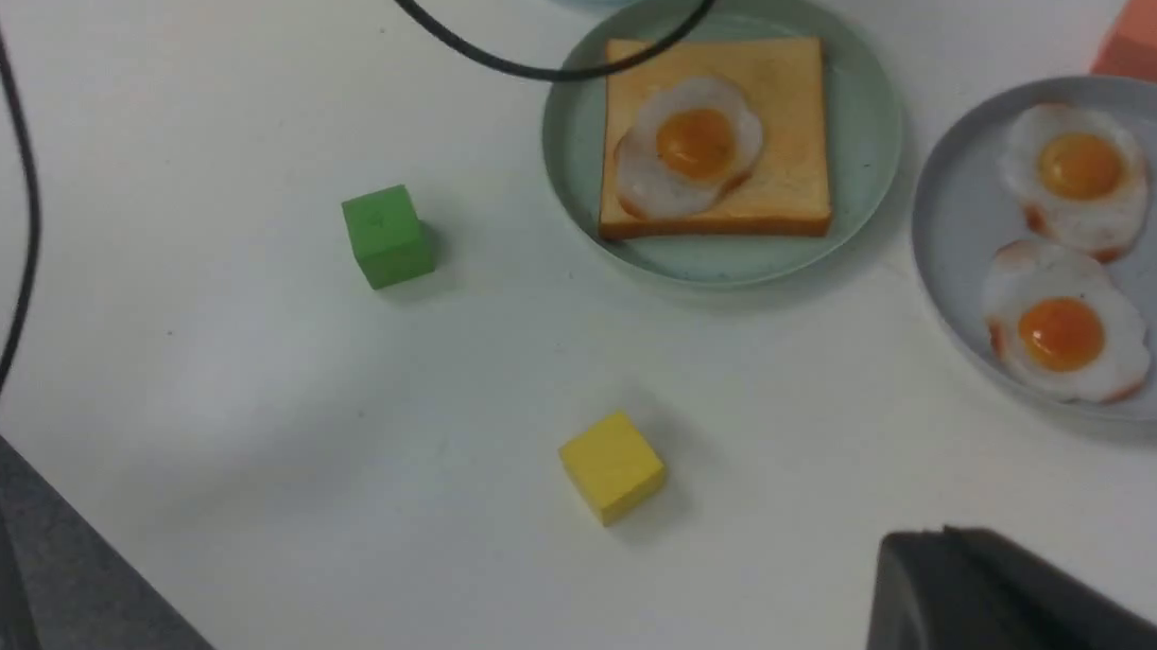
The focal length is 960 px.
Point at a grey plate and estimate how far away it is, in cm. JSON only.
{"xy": [968, 218], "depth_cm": 49.0}
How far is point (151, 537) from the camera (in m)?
0.470
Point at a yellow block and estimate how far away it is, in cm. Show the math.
Position in the image: (615, 468)
Endpoints: (587, 431), (639, 503)
Apparent size = √((639 − 587)² + (503 − 431)²) = 89 px
True size ≈ 4.1 cm
Distance = focal length × true size / apparent size = 960 × 4.1 / 89 = 44.2 cm
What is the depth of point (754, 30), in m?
0.543
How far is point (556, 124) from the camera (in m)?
0.527
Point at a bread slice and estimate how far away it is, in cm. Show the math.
Position in the image: (775, 205)
Endpoints: (605, 140), (824, 136)
Apparent size = √((824 − 605)² + (140 − 136)²) = 219 px
True size ≈ 11.3 cm
Distance = focal length × true size / apparent size = 960 × 11.3 / 219 = 49.5 cm
